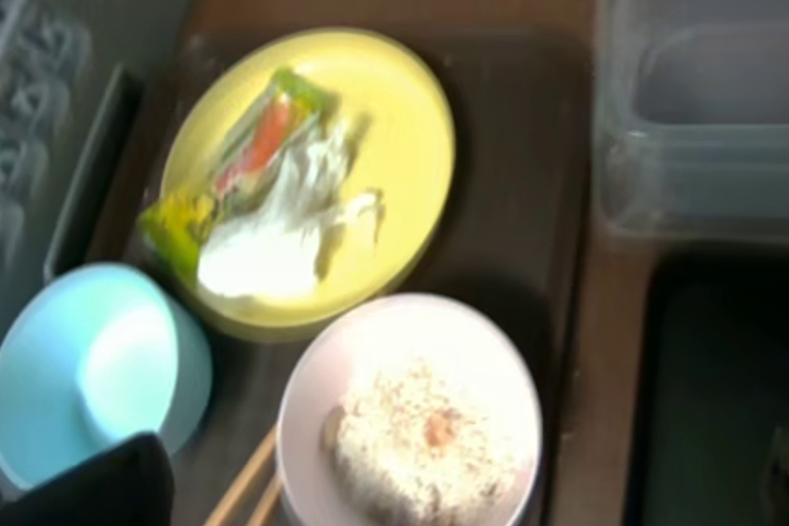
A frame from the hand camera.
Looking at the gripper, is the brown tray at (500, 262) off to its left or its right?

right

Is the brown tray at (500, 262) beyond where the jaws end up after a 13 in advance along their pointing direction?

no

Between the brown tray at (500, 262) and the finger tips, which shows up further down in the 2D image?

the finger tips

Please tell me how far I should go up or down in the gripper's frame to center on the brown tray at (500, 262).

2.5 in down

